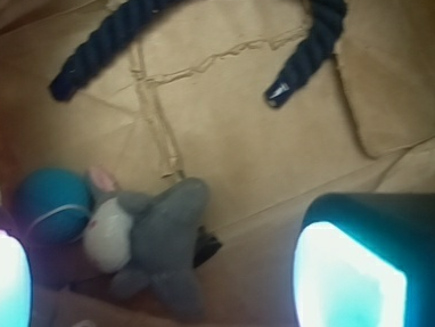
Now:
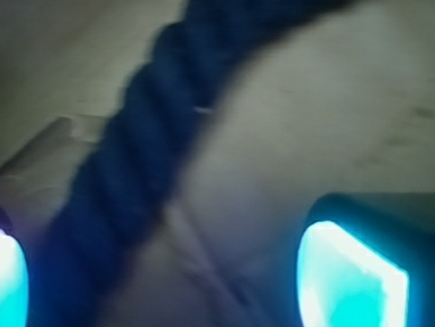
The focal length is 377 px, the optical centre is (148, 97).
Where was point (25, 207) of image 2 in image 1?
[78, 29]
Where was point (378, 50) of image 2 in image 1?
[241, 15]
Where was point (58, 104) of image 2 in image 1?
out of view
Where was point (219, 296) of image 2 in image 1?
[141, 85]
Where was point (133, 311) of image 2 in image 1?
[108, 81]
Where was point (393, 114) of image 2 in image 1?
[236, 42]
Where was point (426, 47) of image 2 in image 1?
[263, 20]
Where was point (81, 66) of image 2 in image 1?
out of view
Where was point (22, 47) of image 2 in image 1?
out of view
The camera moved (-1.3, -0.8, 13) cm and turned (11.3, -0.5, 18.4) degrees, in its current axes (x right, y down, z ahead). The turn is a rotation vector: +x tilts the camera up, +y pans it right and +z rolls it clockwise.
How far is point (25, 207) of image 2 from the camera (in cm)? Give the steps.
In image 1: (78, 29)
Lens distortion: small
With the camera's turn undone = (78, 29) rotated by (-11.3, 0.5, -18.4) degrees = (76, 128)
Disparity in y = 128 − 207 = -79 px
Pixels from centre = 128 − 97 = 31 px
Depth = (focal length × move down − pixels from centre × move ahead) / disparity = (377 × (-0.8) − 31 × 13) / (-79) = (-301.6 − 403) / (-79) = -704.6 / (-79) = 8.9 cm
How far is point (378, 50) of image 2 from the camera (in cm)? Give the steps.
In image 1: (241, 15)
Lens distortion: too large to triangulate
Depth by eye ≈ 9.1 cm
